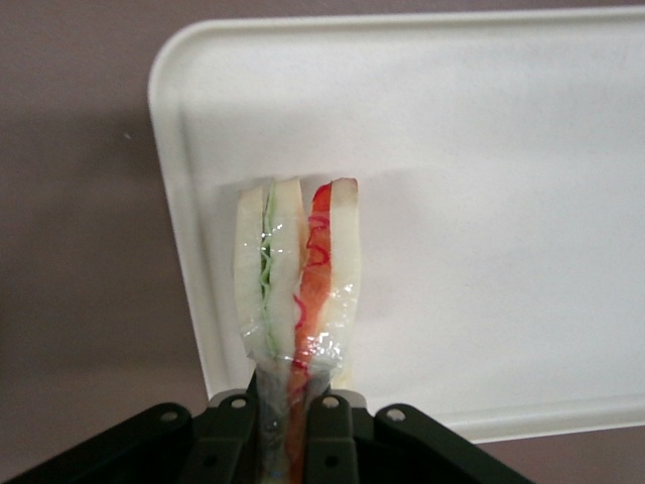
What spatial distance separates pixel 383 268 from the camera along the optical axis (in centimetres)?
23.1

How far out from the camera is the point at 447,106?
0.657ft

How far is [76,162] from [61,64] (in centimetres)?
4.5

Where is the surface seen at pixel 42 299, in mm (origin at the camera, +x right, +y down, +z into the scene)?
(-162, 30, 223)

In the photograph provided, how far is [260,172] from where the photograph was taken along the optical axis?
0.665 feet

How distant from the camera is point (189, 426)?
0.361 feet

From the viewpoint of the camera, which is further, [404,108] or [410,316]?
[410,316]

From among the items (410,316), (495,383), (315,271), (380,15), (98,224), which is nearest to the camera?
(315,271)

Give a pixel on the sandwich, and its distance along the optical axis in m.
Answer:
(295, 278), 0.143 m

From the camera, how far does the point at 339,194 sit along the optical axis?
165mm

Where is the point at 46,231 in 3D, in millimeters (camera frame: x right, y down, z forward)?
(-149, -9, 208)

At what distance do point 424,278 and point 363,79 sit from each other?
11.9 centimetres

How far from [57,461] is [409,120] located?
19.2 centimetres

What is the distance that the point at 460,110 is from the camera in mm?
202

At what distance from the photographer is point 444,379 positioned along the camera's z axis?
0.878 ft

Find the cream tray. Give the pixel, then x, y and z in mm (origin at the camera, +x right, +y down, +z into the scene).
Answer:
(483,201), at (90, -26, 221)

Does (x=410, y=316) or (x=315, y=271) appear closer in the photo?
(x=315, y=271)

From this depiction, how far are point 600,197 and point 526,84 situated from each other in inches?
3.29

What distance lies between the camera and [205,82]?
0.184m
